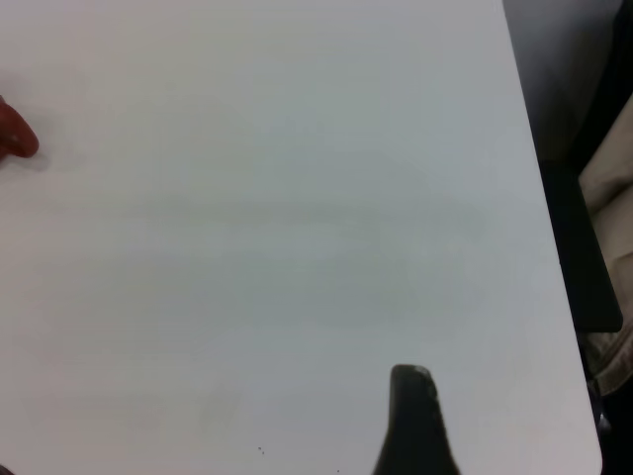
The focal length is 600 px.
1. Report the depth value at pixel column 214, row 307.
19.7 inches
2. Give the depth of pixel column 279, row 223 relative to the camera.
21.3 inches
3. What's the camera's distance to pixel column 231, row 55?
25.0 inches
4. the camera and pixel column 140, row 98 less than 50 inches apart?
Yes
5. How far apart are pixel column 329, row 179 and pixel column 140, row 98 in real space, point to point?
8.3 inches
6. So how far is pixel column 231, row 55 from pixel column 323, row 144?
5.9 inches
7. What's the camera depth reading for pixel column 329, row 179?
22.2 inches
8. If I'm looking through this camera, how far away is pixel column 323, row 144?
23.0 inches
